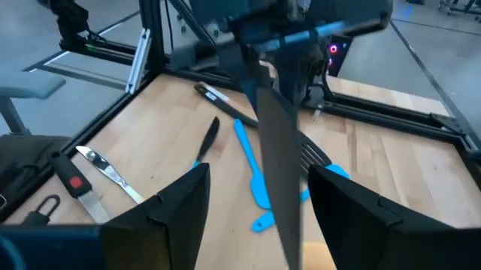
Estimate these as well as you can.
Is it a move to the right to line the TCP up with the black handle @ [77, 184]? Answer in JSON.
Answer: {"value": false}
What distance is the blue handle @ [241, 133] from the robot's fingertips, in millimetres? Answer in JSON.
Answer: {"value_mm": 372}
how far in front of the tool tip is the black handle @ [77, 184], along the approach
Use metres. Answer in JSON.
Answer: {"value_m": 0.193}
